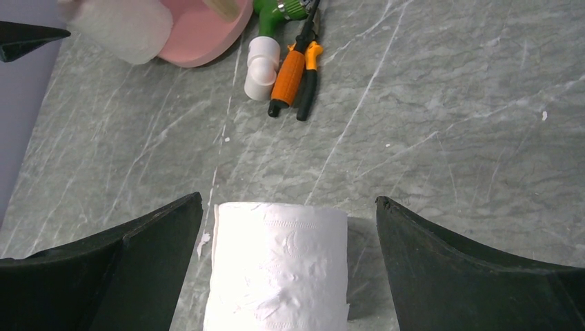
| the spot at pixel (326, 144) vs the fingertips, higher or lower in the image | higher |
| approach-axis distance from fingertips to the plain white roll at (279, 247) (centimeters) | 0.8 |
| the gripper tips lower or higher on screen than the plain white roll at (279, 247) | higher |
